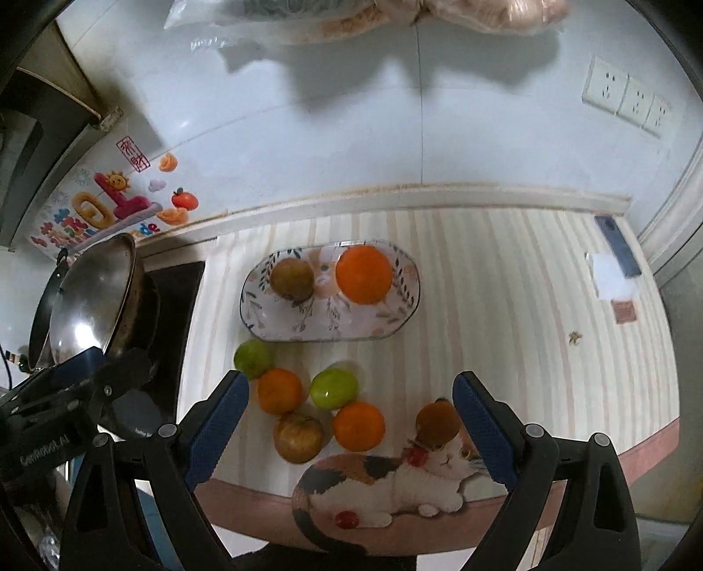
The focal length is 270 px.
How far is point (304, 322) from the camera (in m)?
0.40
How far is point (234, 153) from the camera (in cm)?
35.6
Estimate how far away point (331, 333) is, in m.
0.38
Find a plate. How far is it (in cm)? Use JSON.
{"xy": [328, 316], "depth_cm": 39.7}
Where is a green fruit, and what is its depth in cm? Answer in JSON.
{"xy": [333, 387], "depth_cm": 31.5}
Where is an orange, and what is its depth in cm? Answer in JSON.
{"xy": [364, 272], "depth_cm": 33.9}
